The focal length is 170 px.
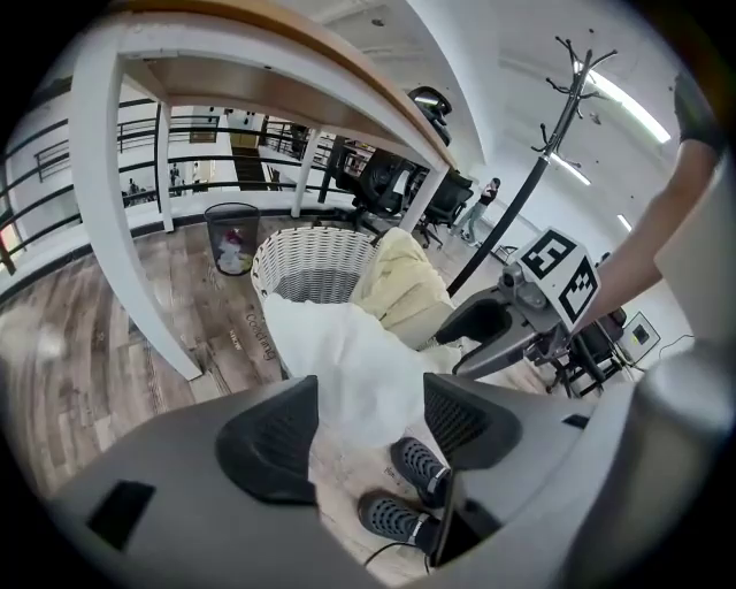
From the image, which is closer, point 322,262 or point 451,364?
point 451,364

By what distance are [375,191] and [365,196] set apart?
0.07m

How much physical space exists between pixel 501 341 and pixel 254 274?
324 millimetres

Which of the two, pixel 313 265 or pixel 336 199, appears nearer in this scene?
pixel 313 265

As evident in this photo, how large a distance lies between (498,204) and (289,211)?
5.21 meters

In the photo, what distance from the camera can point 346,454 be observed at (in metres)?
0.40

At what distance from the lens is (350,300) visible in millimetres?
562

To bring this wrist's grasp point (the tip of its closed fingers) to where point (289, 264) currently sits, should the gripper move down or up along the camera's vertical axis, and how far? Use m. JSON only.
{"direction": "up", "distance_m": 0.132}

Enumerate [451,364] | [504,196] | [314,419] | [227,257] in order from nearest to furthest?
[314,419] → [451,364] → [227,257] → [504,196]

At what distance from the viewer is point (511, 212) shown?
1.803ft

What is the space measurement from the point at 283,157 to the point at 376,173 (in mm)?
4622

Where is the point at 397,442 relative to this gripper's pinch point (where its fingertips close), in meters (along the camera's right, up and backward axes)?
(0.083, -0.414, -0.337)

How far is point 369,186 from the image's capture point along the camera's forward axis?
3.159ft

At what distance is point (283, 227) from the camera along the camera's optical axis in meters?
1.09

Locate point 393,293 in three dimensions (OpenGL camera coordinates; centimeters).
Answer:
(6.5, 0.2, -44.1)

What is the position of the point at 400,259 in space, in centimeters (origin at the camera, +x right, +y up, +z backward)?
(8.5, 9.3, -44.6)

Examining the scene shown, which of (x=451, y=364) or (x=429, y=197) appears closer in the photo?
(x=451, y=364)

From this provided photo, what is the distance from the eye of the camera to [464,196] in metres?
2.04

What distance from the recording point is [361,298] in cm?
50.6

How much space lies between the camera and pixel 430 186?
631mm

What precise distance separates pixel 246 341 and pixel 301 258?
0.36 metres

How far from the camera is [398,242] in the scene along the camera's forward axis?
1.441 ft

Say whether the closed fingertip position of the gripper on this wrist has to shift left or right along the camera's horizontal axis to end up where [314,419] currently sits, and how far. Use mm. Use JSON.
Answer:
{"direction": "left", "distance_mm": 37}

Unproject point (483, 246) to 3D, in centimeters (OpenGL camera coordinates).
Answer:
(51.1, 21.3, -67.5)

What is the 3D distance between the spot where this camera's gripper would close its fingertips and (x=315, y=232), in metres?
0.40

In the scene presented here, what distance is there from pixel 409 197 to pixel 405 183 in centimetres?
24.6

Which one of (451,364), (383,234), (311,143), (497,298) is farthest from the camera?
(311,143)
